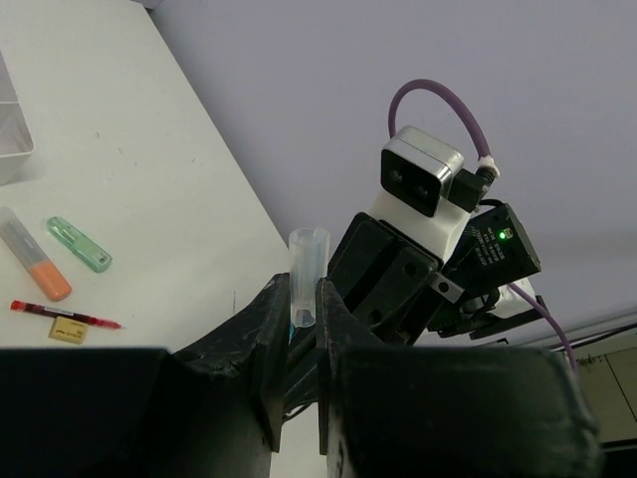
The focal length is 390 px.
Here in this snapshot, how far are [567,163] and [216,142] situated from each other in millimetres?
653

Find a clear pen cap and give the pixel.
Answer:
(307,260)

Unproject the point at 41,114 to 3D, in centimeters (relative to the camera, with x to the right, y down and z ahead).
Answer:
(-37.5, -17.4, 52.2)

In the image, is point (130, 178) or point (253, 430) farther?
point (130, 178)

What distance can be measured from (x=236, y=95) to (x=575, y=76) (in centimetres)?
62.8

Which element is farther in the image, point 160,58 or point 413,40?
point 160,58

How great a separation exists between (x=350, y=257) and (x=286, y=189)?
64.7 centimetres

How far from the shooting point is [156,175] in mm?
640

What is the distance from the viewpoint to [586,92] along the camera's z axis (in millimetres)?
607

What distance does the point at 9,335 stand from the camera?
1.278ft

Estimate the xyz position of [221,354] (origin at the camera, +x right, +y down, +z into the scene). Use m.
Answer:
(-0.019, 0.021, 0.075)

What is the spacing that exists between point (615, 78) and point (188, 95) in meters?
0.756

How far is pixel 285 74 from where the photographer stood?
2.574ft

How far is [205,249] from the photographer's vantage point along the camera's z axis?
65.7 centimetres

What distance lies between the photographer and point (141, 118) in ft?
2.201

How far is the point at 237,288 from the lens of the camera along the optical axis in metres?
0.679

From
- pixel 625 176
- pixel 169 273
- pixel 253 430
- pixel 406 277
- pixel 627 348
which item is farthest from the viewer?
pixel 627 348

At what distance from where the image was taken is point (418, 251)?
229 mm
